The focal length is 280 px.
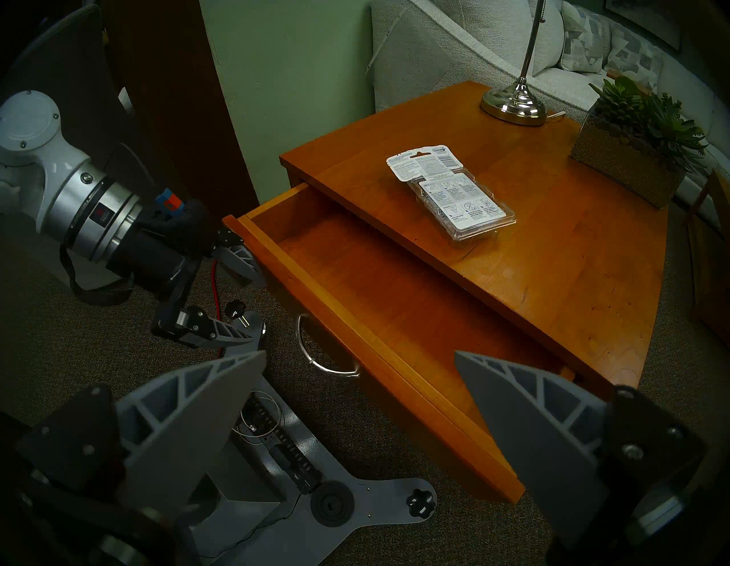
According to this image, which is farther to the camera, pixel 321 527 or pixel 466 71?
pixel 466 71

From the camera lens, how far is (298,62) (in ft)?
2.378

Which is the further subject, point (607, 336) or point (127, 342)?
point (127, 342)

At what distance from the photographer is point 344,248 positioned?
1.498ft

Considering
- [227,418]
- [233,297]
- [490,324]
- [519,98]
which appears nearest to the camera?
[227,418]

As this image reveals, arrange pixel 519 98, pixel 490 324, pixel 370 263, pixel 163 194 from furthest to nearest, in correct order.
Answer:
pixel 519 98
pixel 370 263
pixel 490 324
pixel 163 194

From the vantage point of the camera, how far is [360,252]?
0.451 meters

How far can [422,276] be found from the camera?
41.9cm

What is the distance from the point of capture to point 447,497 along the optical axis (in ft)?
2.098

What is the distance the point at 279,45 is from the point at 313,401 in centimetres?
100.2

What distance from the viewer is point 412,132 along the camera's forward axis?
1.603 ft

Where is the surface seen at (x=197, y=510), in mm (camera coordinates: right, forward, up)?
(-319, 446, -450)

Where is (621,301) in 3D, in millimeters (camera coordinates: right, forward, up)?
(295, 268, -24)

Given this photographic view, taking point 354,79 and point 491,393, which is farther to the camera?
point 354,79

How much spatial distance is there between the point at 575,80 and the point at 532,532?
1.907 m

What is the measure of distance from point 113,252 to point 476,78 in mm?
893

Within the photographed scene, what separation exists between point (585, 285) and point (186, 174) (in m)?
0.839

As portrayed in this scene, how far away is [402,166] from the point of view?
1.215ft

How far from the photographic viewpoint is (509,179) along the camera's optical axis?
0.401m

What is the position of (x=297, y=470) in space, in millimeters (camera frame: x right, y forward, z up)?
(-139, 576, -423)

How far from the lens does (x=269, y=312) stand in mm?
973

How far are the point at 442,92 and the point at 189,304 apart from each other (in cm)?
106.4

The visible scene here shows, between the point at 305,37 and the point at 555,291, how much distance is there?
35.11 inches
